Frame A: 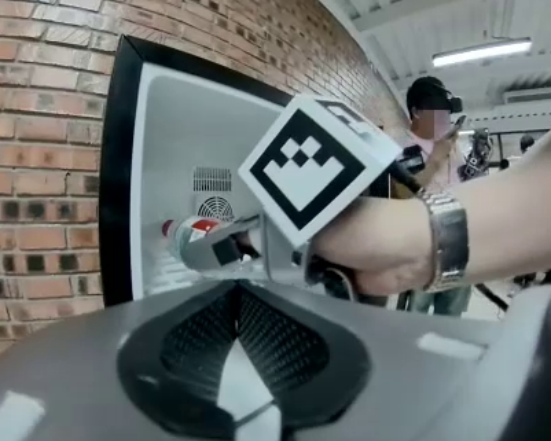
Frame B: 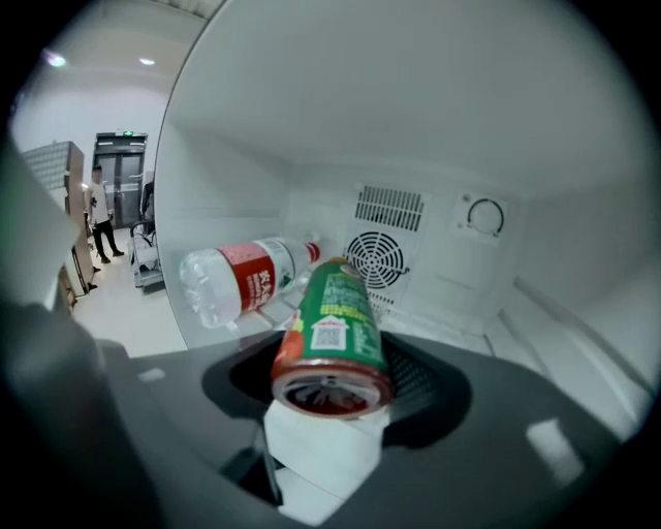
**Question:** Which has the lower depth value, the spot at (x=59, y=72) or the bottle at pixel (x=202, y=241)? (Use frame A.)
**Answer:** the bottle at pixel (x=202, y=241)

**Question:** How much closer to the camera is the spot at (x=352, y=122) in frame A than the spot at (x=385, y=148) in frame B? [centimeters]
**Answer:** 3.1 centimeters

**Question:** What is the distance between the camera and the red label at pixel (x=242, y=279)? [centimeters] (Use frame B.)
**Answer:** around 10.5 centimeters

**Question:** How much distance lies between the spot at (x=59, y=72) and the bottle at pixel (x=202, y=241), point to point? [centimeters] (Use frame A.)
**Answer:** around 54.1 centimeters

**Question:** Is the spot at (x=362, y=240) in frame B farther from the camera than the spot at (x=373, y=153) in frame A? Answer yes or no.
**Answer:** yes

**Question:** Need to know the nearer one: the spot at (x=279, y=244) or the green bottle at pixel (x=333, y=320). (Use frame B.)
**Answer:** the green bottle at pixel (x=333, y=320)

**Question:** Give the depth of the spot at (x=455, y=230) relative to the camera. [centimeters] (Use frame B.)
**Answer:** around 15.7 centimeters

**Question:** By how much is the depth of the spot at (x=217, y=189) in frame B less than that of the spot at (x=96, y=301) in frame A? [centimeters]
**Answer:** 23.0 centimeters

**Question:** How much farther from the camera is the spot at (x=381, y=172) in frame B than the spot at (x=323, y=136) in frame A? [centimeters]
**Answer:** 8.0 centimeters

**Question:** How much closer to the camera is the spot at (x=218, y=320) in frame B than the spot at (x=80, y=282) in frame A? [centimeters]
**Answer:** 25.9 centimeters

